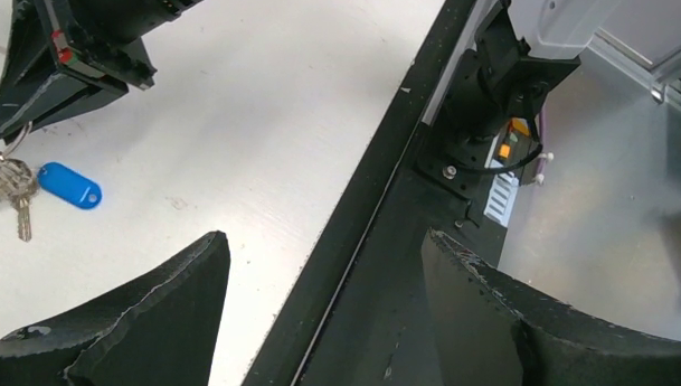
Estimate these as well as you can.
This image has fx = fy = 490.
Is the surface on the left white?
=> Yes, it's white.
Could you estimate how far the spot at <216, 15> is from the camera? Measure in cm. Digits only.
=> 47.2
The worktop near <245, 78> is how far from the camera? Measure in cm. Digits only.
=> 45.5
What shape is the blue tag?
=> It is a flat, elongated shape with rounded ends and a small hole near one end.
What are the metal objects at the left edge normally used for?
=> They are keys, normally used to open locks.
